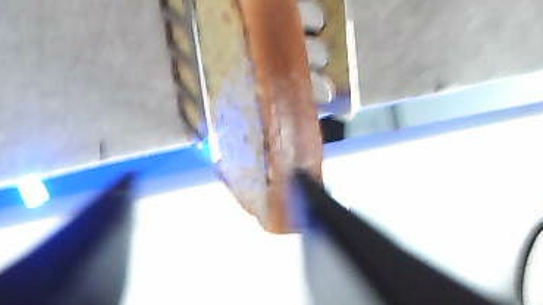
Query: How far left/right must the TCP travel to sit in line with the bread at <253, 52>? Give it in mm.
Result: right: 11 millimetres
Query: Vertical offset of the bread at <253, 52> w.r.t. gripper axis, end-effector frame. Give it in mm.
Result: up: 5 millimetres
